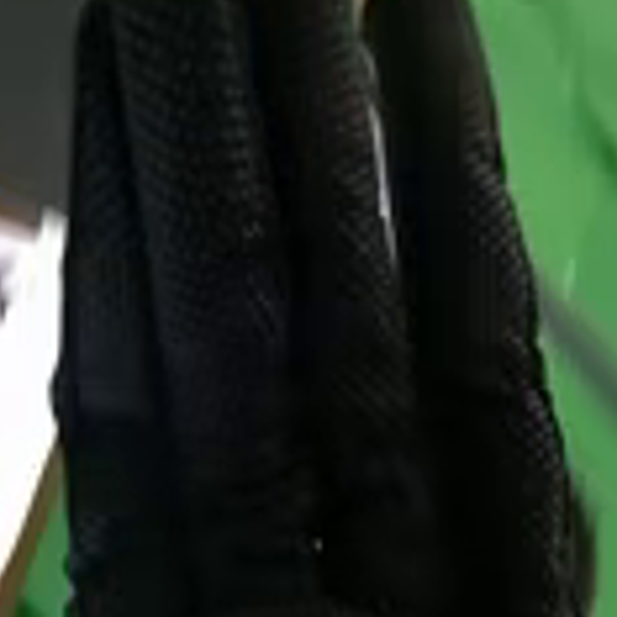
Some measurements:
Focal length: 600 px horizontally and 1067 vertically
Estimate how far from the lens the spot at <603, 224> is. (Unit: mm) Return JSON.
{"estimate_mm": 1499}
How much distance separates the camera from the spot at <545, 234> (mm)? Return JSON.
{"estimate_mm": 1491}
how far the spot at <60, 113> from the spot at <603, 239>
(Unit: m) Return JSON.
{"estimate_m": 1.493}
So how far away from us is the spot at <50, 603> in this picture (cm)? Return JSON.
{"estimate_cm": 138.5}
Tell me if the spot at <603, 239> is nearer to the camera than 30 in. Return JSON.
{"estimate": false}
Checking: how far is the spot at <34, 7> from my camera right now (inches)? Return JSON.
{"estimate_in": 9.6}
